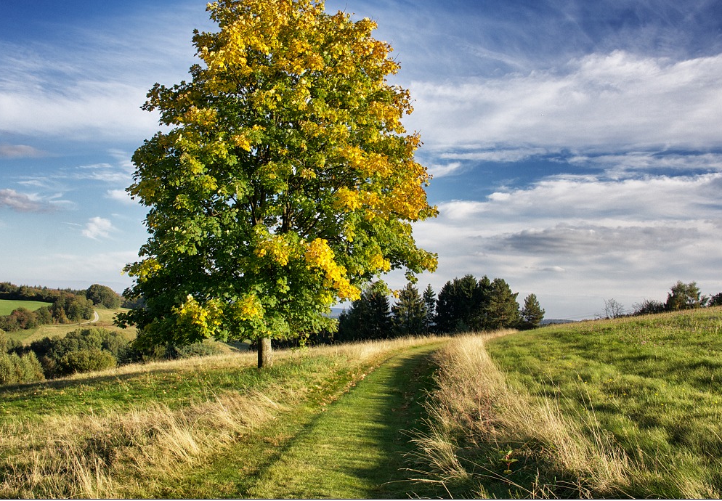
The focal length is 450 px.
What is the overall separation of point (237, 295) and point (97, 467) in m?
6.07

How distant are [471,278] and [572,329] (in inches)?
2062

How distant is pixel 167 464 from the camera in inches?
287

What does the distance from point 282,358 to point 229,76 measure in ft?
37.9

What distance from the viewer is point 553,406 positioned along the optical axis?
32.4 feet

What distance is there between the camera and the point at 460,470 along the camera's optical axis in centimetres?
705

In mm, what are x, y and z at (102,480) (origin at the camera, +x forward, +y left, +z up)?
(6742, 3810, -3379)

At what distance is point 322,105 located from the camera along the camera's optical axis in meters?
13.4

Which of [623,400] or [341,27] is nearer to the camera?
[623,400]

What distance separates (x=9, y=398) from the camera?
1543 centimetres

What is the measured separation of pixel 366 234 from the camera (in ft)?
46.5

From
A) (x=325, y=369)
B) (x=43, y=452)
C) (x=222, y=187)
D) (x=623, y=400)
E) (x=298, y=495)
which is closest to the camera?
(x=298, y=495)

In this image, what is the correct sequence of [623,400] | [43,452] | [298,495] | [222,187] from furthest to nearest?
[222,187] → [623,400] → [43,452] → [298,495]

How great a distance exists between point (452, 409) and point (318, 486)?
4.29 meters

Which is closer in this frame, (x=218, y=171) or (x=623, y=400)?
(x=623, y=400)

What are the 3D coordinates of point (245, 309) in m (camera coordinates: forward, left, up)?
(11.83, 3.01, -1.53)

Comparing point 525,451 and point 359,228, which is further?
point 359,228

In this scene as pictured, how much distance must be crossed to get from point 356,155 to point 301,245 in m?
3.04

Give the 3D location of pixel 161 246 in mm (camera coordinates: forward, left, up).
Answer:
(12071, 5361, 116)

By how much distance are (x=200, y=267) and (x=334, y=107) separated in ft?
21.8

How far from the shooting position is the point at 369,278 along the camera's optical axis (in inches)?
631

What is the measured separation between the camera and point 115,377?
1821 centimetres

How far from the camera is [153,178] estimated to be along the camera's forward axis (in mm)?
13201
